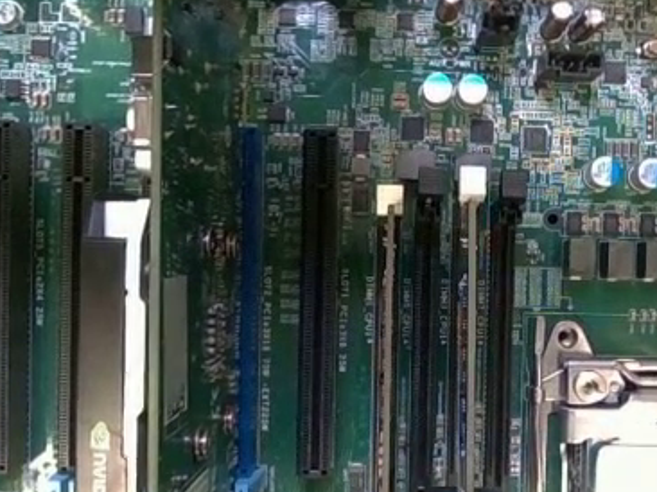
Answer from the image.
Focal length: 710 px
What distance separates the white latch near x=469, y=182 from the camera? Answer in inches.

Approximately 6.8 in

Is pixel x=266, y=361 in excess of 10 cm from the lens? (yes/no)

Yes

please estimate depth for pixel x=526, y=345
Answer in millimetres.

Approximately 187 mm

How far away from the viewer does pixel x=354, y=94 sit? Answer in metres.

Approximately 0.194 m

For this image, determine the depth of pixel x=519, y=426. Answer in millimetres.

Approximately 185 mm

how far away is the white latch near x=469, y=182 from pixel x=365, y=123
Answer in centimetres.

Approximately 3.7 cm

